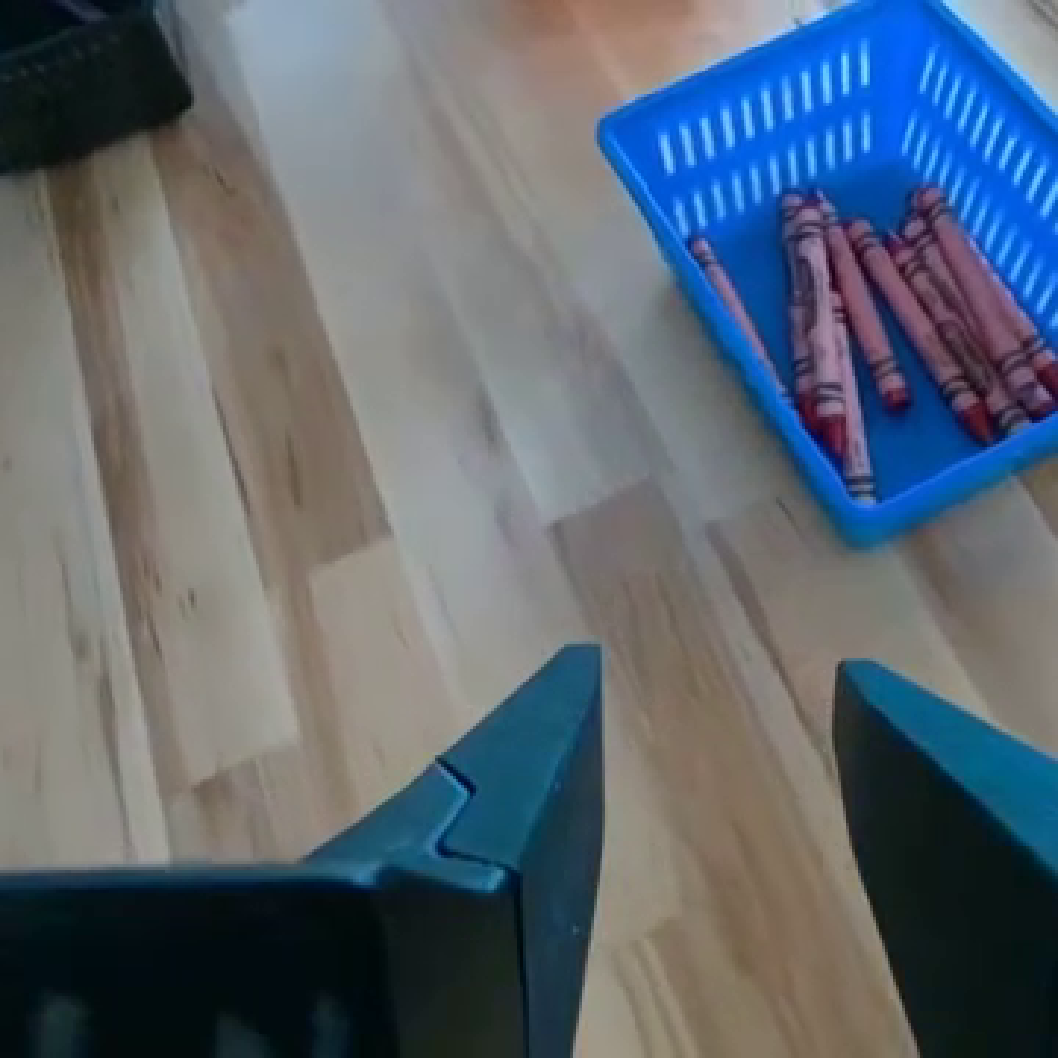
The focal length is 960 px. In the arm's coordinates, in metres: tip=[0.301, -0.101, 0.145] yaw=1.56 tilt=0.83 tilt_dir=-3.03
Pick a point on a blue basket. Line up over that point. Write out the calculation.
Blue basket: at (865, 107)
Where the gripper would land: (777, 869)
Offset right in the picture ≈ 0.041 m
Offset up in the picture ≈ 0.233 m
Picture right, in the arm's axes = (cos(yaw), sin(yaw)) = (cos(1.56), sin(1.56)) = (0.011, 1.000)
Picture up, in the arm's axes = (-sin(yaw), cos(yaw)) = (-1.000, 0.011)
Move = offset right × picture right + offset up × picture up = 0.041 × (0.011, 1.000) + 0.233 × (-1.000, 0.011) = (-0.233, 0.044) m
New position = tip + move = (0.301, -0.101) + (-0.233, 0.044) = (0.068, -0.057) m
Length of the move = √((-0.233)² + 0.044²) = 0.237 m
Lined up before moving (within 0.02 m)? 0.237 ≥ 0.02, so no
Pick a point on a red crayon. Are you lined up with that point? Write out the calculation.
Red crayon: at (944, 368)
Where the gripper would land: (777, 869)
Offset right in the picture ≈ 0.057 m
Offset up in the picture ≈ 0.141 m
Picture right, in the arm's axes = (cos(yaw), sin(yaw)) = (cos(1.56), sin(1.56)) = (0.011, 1.000)
Picture up, in the arm's axes = (-sin(yaw), cos(yaw)) = (-1.000, 0.011)
Move = offset right × picture right + offset up × picture up = 0.057 × (0.011, 1.000) + 0.141 × (-1.000, 0.011) = (-0.140, 0.059) m
New position = tip + move = (0.301, -0.101) + (-0.140, 0.059) = (0.161, -0.042) m
Length of the move = √((-0.140)² + 0.059²) = 0.152 m
Lined up (within 0.02 m)? 0.152 ≥ 0.02, so no
